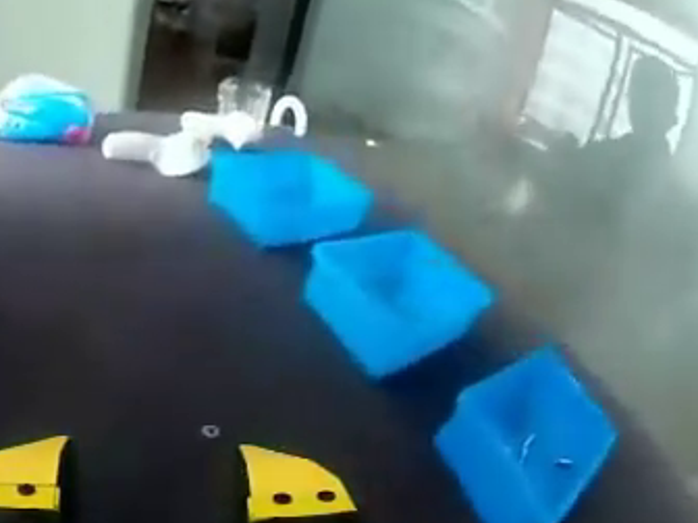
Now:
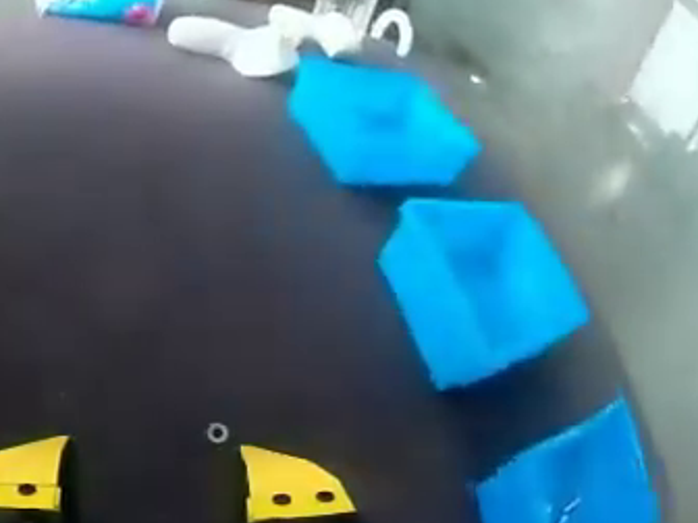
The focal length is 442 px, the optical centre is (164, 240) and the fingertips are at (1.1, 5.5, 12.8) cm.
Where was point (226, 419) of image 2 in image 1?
[217, 422]
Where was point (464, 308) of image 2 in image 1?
[384, 316]
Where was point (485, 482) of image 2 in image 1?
[439, 431]
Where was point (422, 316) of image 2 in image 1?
[349, 329]
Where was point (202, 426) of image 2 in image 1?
[197, 427]
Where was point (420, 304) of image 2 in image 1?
[345, 321]
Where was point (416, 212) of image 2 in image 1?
[325, 252]
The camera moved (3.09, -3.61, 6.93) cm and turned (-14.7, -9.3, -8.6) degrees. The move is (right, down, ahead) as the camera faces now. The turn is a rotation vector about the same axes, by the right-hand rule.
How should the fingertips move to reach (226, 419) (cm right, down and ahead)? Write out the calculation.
Same point in image 1: (217, 422)
Lens distortion: small
Without the rotation = (217, 422) rotated by (14.7, 9.3, 8.6) degrees = (267, 314)
Shift in y = 314 - 419 = -105 px
Pixels from centre = 314 - 240 = 74 px
Depth = (focal length · move down - pixels from centre · move ahead) / shift = (442 · (-3.61) - 74 · 6.93) / (-105) = (-1595.62 - 512.82) / (-105) = -2108.44 / (-105) = 20.1 cm
Right of the camera ≈ 3.0 cm
Down from the camera ≈ 8.7 cm
Offset = (right, down, depth) - fingertips = (3.0, 8.7, 20.1) - (1.1, 5.5, 12.8) = (1.9, 3.2, 7.3) cm
If I closed now, would that point be between the fingertips? no
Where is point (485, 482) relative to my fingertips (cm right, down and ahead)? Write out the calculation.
Same point in image 1: (439, 431)
Lens distortion: too large to triangulate
Depth by eye ≈ 17.8 cm
Right of the camera ≈ 18.8 cm
Down from the camera ≈ 14.3 cm
Offset = (right, down, depth) - fingertips = (18.8, 14.3, 17.8) - (1.1, 5.5, 12.8) = (17.7, 8.8, 5.0) cm
If I closed now, would that point be between the fingertips? no
